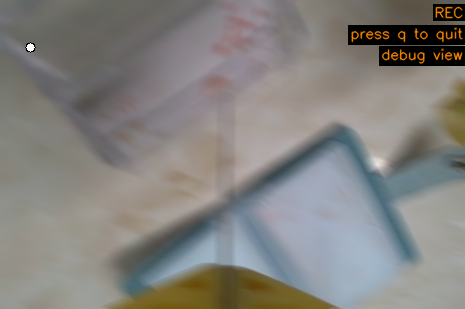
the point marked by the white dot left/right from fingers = 3.9 in to the left
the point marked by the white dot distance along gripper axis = 4.7 in
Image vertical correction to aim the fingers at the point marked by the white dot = up
